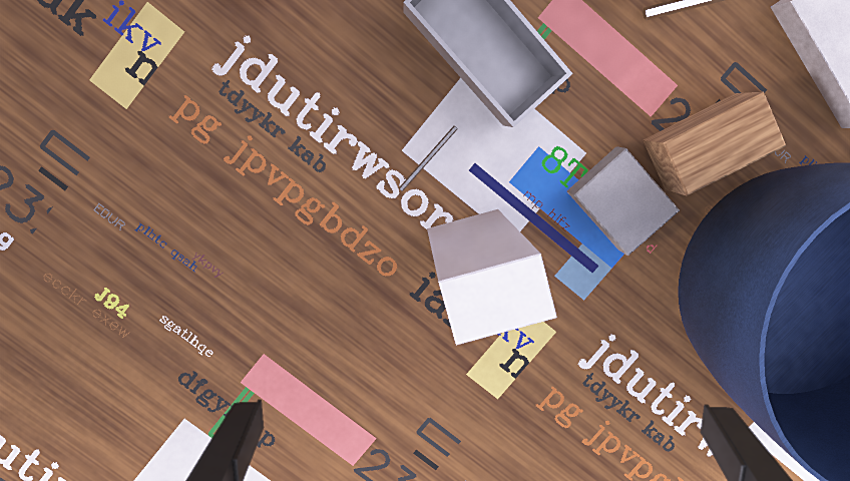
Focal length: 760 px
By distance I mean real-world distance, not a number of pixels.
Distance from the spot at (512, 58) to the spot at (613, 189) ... 0.100 meters
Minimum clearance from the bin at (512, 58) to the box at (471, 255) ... 0.052 meters
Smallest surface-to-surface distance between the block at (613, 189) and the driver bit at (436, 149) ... 0.079 meters
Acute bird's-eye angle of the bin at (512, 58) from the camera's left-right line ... 48°
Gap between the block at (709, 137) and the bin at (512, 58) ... 0.067 meters
